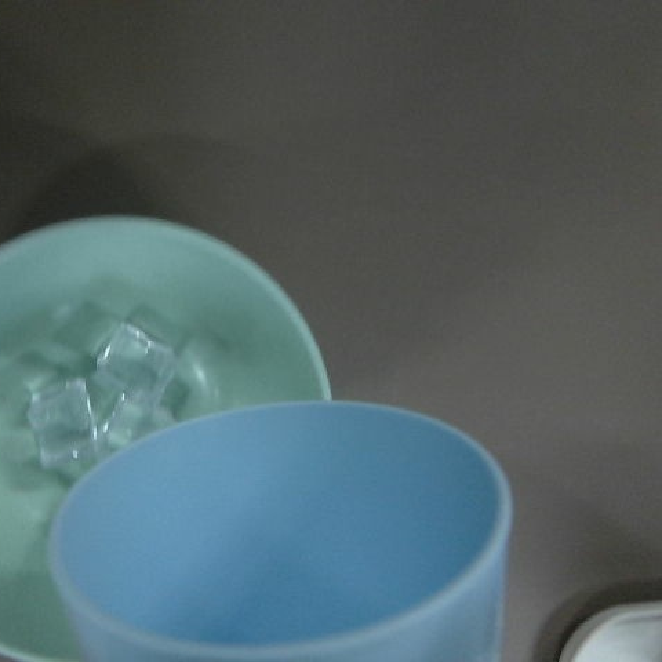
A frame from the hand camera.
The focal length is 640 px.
Q1. Which side of the cup, right or left from the camera's view, is nearer to the ice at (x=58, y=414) for a hand to reach in? Answer in JSON.
A1. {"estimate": "left"}

Q2. In image pixels, stepping by dx = x of the cup minus x of the ice moves you which way, left or right? Answer in JSON.
A2. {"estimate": "right"}

